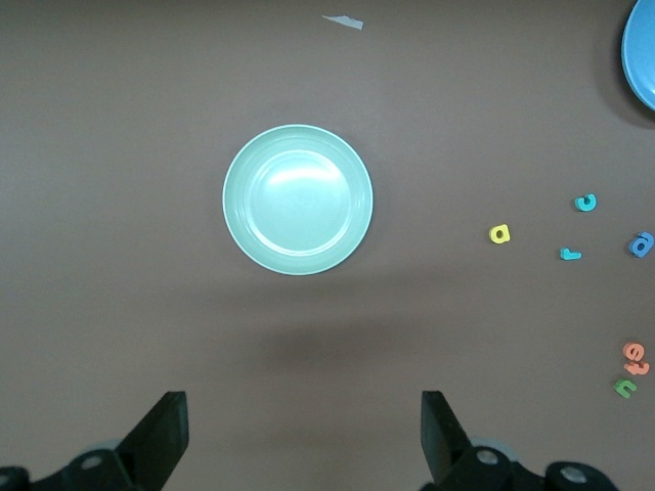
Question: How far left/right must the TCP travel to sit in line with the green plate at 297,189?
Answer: Left: 3.6 centimeters.

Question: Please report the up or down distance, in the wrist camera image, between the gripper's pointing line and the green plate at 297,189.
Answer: Up: 11.1 centimeters.

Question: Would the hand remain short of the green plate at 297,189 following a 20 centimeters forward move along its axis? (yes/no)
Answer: Yes.

